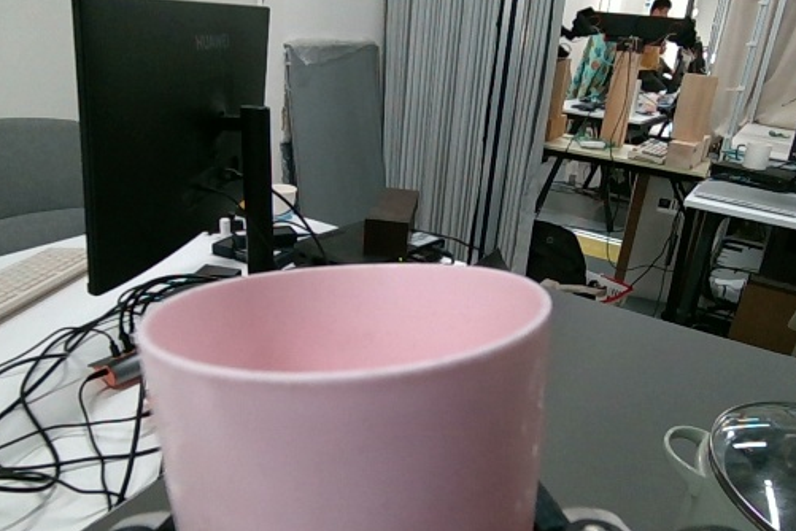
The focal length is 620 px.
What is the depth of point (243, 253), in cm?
118.3
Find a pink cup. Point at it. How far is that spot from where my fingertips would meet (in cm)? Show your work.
Where the fingertips would meet: at (379, 497), depth ≈ 16.4 cm
Pink cup: at (351, 409), depth ≈ 8.4 cm
Forward = object depth - fingertip depth = 8.4 - 16.4 = -8.0 cm
Right of the fingertips ≈ 0.1 cm
Down from the fingertips ≈ -4.2 cm
Total distance = √(forward² + right² + down²) = √((-8.0)² + 0.1² + (-4.2)²) = 9.0 cm
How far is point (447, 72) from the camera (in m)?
2.39
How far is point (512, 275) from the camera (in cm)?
12.3
